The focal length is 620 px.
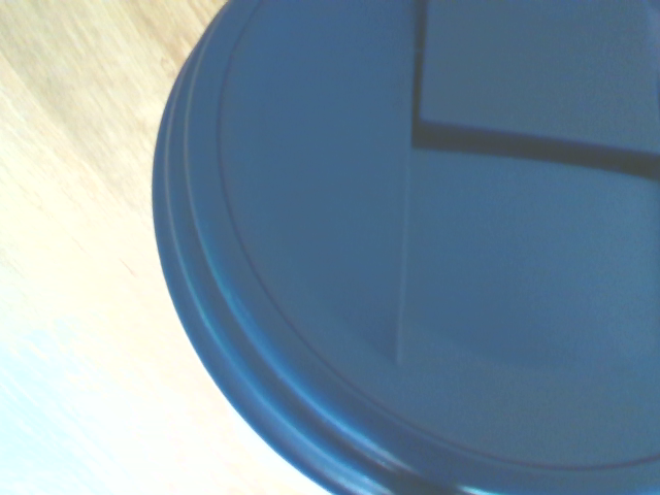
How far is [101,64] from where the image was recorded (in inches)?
11.11

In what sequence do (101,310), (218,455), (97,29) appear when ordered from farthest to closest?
(218,455) > (101,310) > (97,29)

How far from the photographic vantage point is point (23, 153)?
0.295 m

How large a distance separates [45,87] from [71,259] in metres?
0.095

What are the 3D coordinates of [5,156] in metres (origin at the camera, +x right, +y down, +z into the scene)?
(-0.152, -0.040, 0.294)

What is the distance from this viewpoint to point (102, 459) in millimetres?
420

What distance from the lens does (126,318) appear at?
1.195ft

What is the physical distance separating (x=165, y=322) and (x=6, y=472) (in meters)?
0.152

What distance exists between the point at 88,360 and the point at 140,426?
0.220 ft

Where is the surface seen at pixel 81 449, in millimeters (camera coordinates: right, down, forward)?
(-162, 135, 410)

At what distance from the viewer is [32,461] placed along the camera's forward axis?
40.5 centimetres

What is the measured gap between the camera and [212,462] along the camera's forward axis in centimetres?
45.1

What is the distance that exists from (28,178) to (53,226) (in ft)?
0.093

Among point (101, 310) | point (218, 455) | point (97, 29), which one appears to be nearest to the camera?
point (97, 29)

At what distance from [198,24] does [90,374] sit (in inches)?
8.62

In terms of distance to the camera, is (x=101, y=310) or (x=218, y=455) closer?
(x=101, y=310)

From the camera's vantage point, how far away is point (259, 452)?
45.9cm

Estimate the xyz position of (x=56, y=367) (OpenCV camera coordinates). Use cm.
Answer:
(-16.1, 7.4, 36.9)

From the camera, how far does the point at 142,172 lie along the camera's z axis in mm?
318

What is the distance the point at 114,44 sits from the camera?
0.279 meters

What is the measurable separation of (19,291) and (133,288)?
5.7cm

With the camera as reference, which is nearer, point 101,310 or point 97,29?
point 97,29
